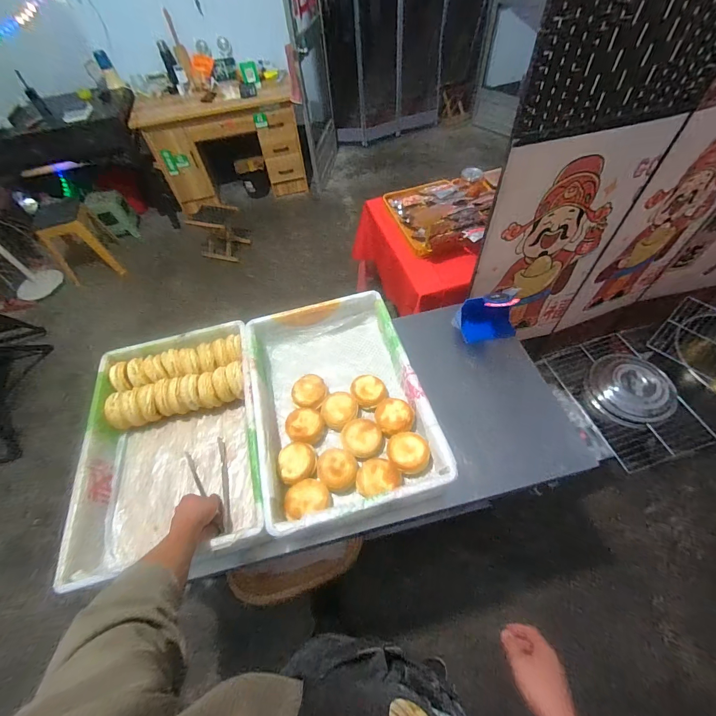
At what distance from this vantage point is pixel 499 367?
3.363 ft

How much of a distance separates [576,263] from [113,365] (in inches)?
62.27

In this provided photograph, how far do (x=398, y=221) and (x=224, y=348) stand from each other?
97.7cm

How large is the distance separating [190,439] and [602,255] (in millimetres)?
1553

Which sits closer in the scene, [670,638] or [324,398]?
[324,398]

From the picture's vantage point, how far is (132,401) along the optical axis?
914 millimetres

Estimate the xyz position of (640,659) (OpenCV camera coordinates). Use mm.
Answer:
(1102, 1175, 1323)

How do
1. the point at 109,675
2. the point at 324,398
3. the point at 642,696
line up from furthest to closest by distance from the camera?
the point at 642,696 > the point at 324,398 > the point at 109,675

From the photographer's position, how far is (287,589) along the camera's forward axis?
44.29 inches

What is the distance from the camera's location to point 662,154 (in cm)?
96.9

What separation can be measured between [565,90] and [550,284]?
0.70m

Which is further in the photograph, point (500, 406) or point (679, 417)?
point (679, 417)

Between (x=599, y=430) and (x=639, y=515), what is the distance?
517mm

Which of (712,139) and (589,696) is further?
(589,696)

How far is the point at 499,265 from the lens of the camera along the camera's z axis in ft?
3.87

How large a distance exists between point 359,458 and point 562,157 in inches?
37.85

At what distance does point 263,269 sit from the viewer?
2649mm

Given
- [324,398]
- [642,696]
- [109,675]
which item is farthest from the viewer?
[642,696]

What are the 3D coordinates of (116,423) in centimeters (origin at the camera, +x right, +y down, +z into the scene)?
(-64.7, 17.5, 90.8)

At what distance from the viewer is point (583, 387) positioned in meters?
1.48

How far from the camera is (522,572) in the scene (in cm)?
155.2

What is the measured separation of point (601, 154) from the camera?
36.55 inches

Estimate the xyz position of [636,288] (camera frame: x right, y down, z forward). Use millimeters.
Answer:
(1335, -331, 1626)
